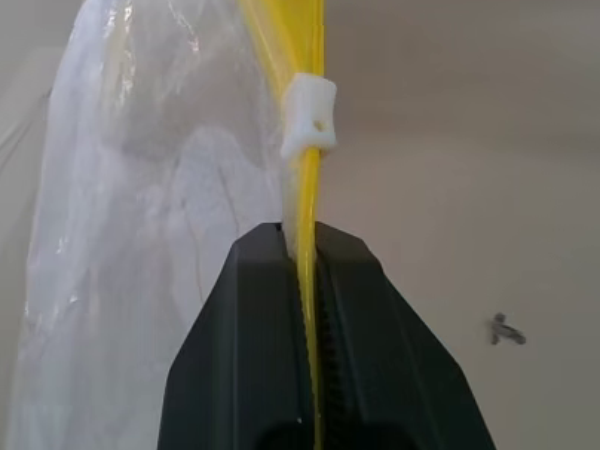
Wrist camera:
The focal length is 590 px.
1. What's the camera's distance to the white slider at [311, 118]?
0.080m.
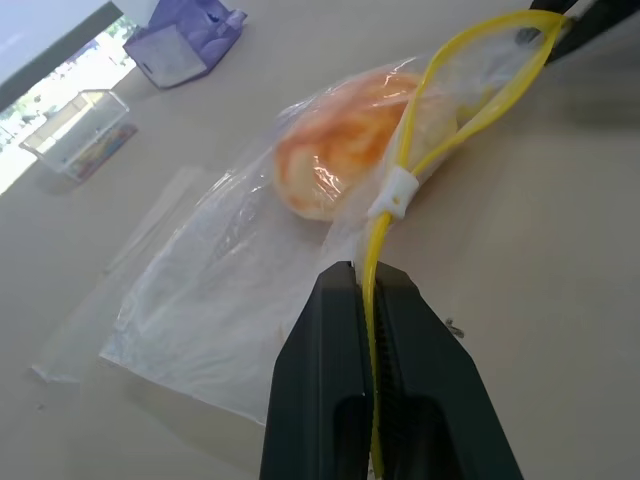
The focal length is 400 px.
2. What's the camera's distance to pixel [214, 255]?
0.216m.
